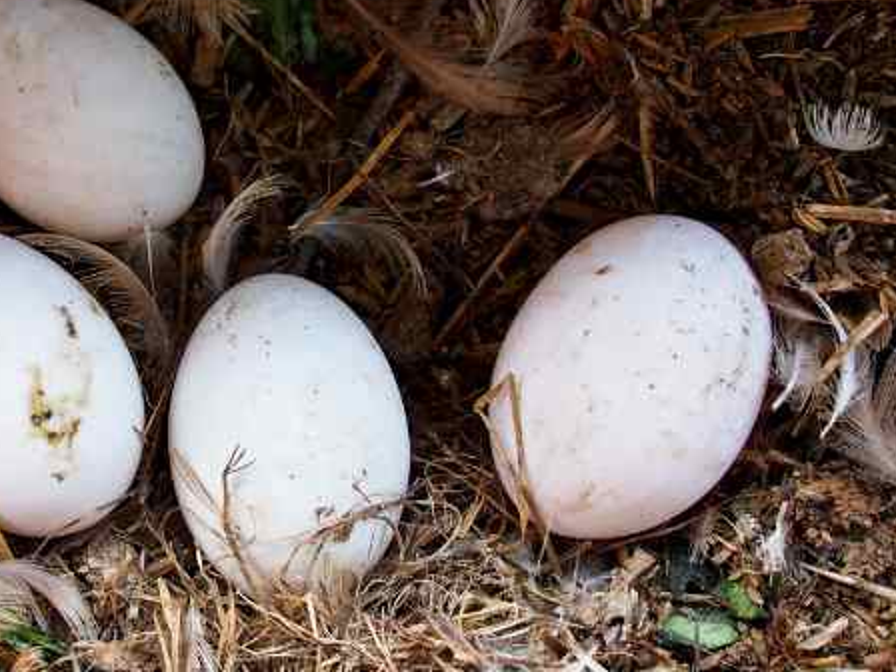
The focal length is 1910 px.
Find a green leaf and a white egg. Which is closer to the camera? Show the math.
Green leaf: at (283, 15), depth ≈ 39.7 cm
White egg: at (633, 377), depth ≈ 34.6 cm
Depths: 34.6 < 39.7
Closer: white egg
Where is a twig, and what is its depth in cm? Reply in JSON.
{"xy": [883, 593], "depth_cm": 34.7}
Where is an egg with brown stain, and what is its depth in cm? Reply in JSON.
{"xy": [9, 383], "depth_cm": 35.0}
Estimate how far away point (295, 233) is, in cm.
39.1
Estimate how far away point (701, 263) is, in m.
0.352
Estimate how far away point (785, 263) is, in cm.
36.2
